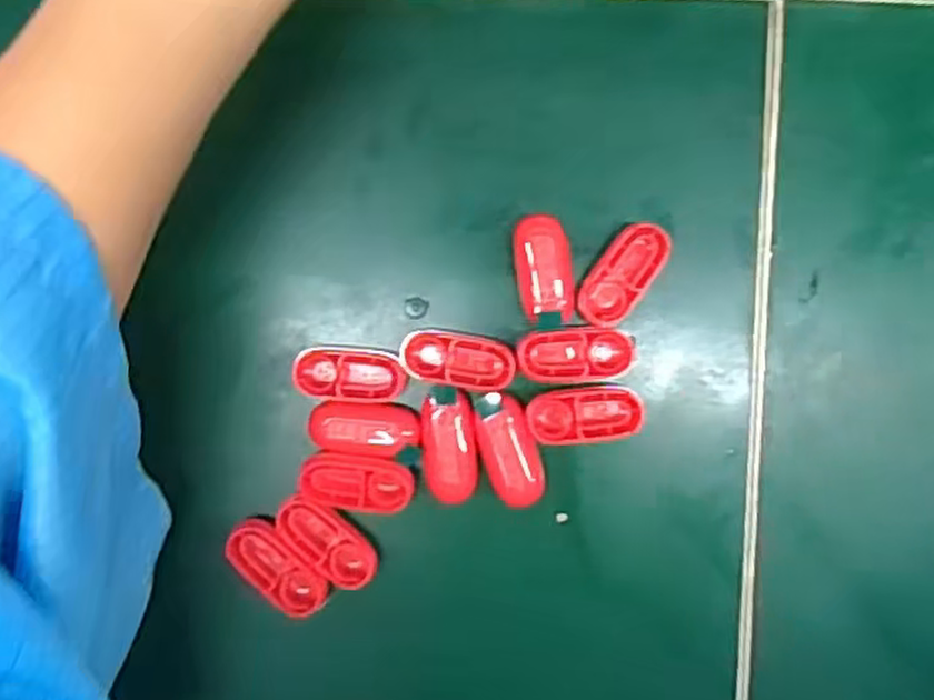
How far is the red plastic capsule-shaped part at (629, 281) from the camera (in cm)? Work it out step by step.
Opposite edges: (659, 225), (585, 323)
True size ~ 3.7 cm
Size in pixels = sqrt((659 - 585)**2 + (323 - 225)**2) = 123 px
Focal length ~ 820 px
Depth = focal length * true size / size in pixels = 820 * 3.7 / 123 = 24.7 cm
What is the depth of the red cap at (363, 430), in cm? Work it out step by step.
Opposite edges: (307, 427), (420, 433)
True size ~ 3.4 cm
Size in pixels = sqrt((420 - 307)**2 + (433 - 427)**2) = 113 px
Depth = focal length * true size / size in pixels = 820 * 3.4 / 113 = 24.7 cm
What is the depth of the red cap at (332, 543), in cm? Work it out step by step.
Opposite edges: (286, 500), (370, 583)
True size ~ 3.6 cm
Size in pixels = sqrt((370 - 286)**2 + (583 - 500)**2) = 118 px
Depth = focal length * true size / size in pixels = 820 * 3.6 / 118 = 25.0 cm
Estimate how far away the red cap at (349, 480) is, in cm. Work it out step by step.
Opposite edges: (298, 474), (414, 494)
True size ~ 3.6 cm
Size in pixels = sqrt((414 - 298)**2 + (494 - 474)**2) = 118 px
Depth = focal length * true size / size in pixels = 820 * 3.6 / 118 = 25.0 cm
